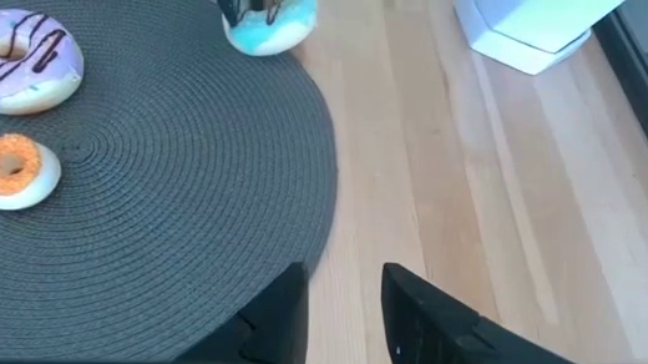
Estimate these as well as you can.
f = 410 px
The donut at (13,61) lies to the gripper's left.
Measured along the approach axis, the fingertips are short of the donut at (13,61) by 195 mm.
